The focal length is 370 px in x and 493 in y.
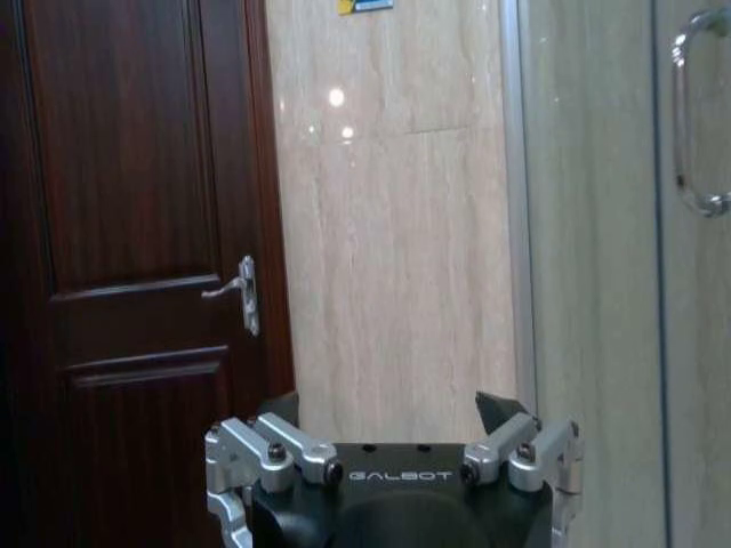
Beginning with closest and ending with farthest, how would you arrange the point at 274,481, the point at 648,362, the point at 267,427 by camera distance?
the point at 274,481 < the point at 267,427 < the point at 648,362

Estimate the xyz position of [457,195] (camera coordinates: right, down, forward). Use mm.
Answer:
(199, -142, 853)

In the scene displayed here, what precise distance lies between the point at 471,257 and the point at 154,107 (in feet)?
2.763

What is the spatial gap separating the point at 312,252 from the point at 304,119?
9.04 inches

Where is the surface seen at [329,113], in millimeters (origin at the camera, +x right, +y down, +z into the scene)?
(-97, -281, 839)

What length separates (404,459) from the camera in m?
0.136

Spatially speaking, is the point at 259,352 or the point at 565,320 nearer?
the point at 565,320

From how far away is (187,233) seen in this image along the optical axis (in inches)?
37.08

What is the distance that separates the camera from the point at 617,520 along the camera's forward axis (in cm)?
56.9

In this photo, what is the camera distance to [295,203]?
2.772ft

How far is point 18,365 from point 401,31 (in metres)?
1.159

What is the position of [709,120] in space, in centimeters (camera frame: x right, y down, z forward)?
(36.9, -12.8, 40.1)

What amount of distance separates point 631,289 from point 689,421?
0.141 m

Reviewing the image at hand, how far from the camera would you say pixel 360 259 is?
0.852m

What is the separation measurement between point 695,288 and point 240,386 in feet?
3.020

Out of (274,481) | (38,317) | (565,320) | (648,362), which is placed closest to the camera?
(274,481)

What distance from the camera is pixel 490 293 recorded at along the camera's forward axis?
2.833 feet

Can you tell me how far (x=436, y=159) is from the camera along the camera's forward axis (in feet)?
2.784

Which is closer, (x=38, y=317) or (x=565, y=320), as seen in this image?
(x=565, y=320)

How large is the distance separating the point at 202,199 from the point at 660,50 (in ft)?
3.044

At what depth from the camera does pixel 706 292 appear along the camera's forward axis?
417 mm

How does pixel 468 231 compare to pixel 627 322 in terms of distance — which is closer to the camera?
pixel 627 322

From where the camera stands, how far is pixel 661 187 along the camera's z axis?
44.6cm
